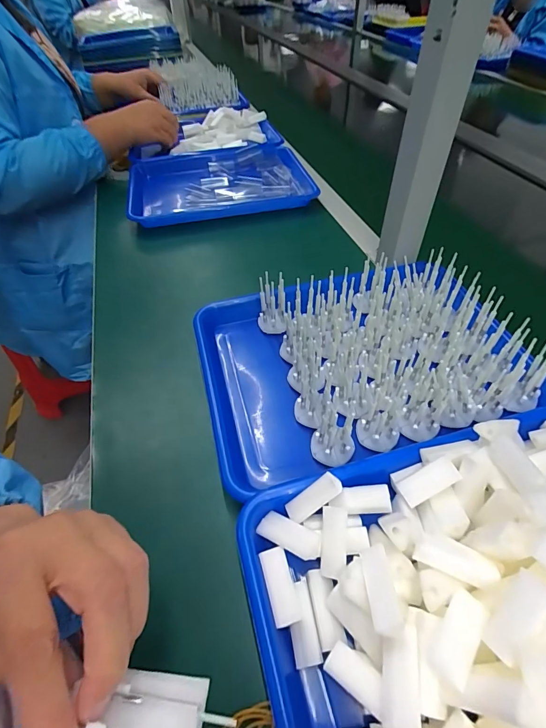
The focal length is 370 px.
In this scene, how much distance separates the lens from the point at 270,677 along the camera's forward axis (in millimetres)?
227

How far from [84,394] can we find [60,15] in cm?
216.6

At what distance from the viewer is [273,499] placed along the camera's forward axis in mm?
293

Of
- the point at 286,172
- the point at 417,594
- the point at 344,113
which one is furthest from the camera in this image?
the point at 344,113

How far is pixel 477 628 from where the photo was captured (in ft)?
0.684

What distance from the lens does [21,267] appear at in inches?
31.57

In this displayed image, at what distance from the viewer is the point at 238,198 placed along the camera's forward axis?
66.4cm

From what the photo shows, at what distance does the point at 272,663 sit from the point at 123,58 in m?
1.763

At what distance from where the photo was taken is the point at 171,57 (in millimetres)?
1214

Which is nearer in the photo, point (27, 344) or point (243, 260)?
point (243, 260)

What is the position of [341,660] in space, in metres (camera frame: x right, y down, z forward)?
(0.041, 0.177, 0.226)

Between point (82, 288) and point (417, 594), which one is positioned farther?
point (82, 288)

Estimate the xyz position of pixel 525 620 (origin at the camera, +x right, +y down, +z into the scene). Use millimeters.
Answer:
(132, 134, 196)

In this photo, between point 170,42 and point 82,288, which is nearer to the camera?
point 82,288

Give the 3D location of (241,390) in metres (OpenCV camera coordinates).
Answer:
(-0.034, 0.027, 0.399)

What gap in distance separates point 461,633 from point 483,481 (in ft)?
0.342

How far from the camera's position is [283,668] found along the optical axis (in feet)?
0.796

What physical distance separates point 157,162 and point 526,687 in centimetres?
88.8

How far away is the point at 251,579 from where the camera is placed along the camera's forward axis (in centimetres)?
26.1

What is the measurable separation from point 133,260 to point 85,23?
78.76 inches

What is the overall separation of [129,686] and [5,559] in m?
0.078

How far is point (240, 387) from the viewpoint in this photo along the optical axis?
1.316 ft

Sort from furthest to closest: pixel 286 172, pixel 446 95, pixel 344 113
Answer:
1. pixel 344 113
2. pixel 286 172
3. pixel 446 95
